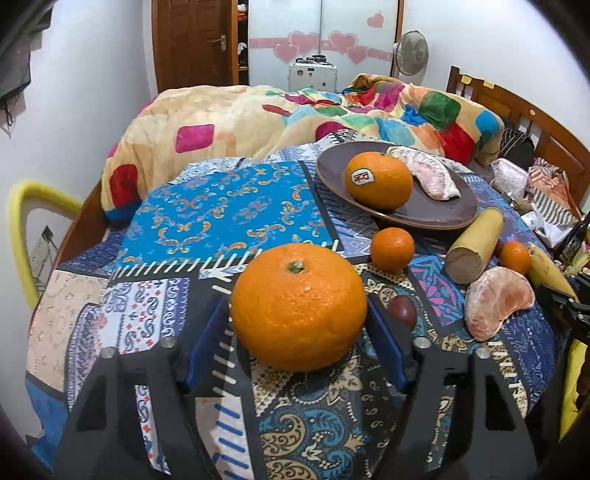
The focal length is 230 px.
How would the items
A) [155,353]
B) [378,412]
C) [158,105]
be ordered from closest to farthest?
1. [155,353]
2. [378,412]
3. [158,105]

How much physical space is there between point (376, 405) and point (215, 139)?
49.7cm

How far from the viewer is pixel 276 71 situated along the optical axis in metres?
1.540

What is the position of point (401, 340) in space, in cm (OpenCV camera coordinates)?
(4.0, 3.9, 7.3)

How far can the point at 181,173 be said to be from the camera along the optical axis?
376mm

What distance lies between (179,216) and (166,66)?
2601mm

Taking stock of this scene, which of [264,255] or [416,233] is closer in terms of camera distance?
[264,255]

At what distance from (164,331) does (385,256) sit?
154 mm

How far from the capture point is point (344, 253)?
171mm

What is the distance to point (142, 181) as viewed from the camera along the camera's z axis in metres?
0.437

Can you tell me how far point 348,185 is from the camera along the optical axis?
0.612 feet

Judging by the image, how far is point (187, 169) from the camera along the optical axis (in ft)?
1.234

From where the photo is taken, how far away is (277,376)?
105 mm

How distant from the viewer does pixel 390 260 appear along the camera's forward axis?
144mm

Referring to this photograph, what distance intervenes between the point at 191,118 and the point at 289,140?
274mm

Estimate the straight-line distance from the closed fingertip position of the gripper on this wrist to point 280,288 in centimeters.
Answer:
4.4

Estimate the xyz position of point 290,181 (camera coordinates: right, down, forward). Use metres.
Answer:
(-0.006, -0.062, 0.241)

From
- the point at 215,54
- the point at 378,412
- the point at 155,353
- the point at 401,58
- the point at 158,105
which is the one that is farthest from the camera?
the point at 215,54

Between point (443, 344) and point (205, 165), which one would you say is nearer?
point (443, 344)

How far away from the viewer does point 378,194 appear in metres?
0.171

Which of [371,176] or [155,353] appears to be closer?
[155,353]

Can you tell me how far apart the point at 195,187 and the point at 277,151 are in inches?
8.62

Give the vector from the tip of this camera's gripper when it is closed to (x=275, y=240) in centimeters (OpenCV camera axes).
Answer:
(-1.6, -3.3, 4.9)

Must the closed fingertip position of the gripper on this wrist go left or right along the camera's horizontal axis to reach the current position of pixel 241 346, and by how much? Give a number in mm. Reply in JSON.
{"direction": "left", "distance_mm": 31}

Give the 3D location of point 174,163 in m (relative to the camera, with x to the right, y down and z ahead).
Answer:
(-0.259, -0.160, 0.419)

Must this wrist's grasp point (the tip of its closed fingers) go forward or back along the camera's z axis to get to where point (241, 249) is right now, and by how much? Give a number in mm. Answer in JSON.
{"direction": "forward", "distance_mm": 42}

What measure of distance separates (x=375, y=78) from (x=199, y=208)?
3.614 feet
